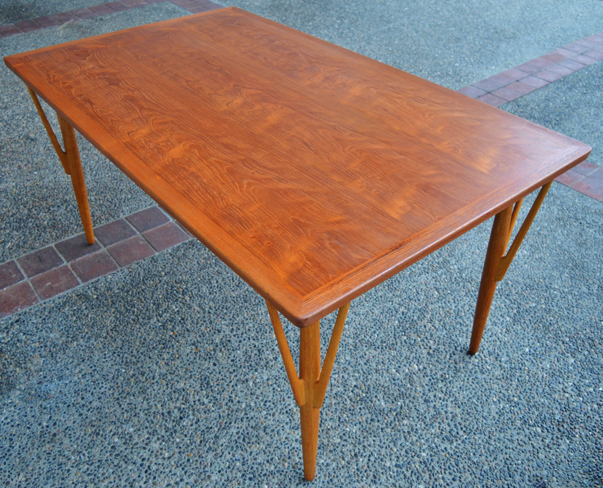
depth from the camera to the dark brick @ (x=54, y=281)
3.26 metres from the camera.
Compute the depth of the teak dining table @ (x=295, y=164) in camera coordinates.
About 2.39 metres.
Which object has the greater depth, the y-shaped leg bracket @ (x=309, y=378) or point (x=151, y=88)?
It would be point (x=151, y=88).
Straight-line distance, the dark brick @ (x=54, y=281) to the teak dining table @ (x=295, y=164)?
They're about 1.45 metres apart.
